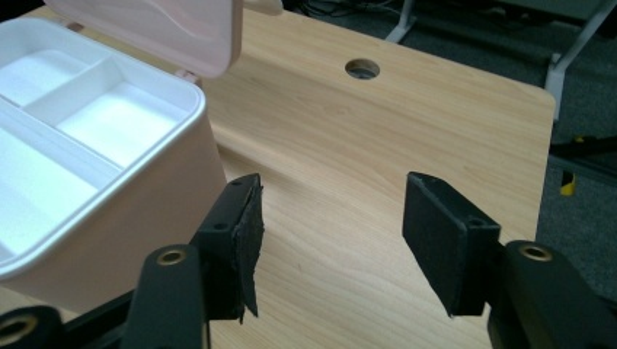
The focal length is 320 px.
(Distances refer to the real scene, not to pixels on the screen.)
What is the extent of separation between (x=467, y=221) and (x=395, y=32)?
1.797 m

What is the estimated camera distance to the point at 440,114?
1.307ft

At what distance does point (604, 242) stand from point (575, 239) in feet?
0.289

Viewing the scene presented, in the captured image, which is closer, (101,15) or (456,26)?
(101,15)

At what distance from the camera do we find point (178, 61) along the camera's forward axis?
253 millimetres

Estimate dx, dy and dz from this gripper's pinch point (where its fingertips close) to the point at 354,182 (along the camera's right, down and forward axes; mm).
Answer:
(40, 2, 223)

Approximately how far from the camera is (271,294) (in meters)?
0.267

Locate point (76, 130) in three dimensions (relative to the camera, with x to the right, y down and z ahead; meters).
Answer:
(-0.171, -0.032, 0.231)

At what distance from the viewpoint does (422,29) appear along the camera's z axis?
1.740 metres

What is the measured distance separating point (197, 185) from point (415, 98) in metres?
0.304

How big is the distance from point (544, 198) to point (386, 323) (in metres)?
1.151

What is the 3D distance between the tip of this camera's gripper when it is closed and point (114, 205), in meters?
0.137

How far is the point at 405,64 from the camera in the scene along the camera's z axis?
1.505 ft

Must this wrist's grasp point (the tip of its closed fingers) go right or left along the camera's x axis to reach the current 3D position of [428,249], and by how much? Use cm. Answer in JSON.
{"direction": "right", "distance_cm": 2.4}

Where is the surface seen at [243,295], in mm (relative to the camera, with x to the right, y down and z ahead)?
(-15, 29, 74)

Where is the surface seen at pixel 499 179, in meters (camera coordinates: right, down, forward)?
(0.207, 0.006, 0.340)

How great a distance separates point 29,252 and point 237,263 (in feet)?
0.466

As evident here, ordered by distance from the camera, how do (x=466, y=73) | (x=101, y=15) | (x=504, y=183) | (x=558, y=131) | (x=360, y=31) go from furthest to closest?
1. (x=360, y=31)
2. (x=558, y=131)
3. (x=466, y=73)
4. (x=504, y=183)
5. (x=101, y=15)

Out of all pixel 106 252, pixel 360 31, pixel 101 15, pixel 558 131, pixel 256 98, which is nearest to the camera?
pixel 106 252

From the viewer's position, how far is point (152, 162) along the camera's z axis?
189 mm

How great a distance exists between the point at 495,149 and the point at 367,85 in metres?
0.177

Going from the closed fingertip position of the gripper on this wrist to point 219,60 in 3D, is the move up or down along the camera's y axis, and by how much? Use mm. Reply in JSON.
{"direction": "up", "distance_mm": 91}

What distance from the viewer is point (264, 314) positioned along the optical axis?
10.14 inches

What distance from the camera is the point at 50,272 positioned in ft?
0.532

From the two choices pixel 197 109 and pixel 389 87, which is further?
pixel 389 87

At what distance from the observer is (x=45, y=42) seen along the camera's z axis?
28.3 centimetres

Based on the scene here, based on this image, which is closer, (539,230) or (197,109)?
(197,109)
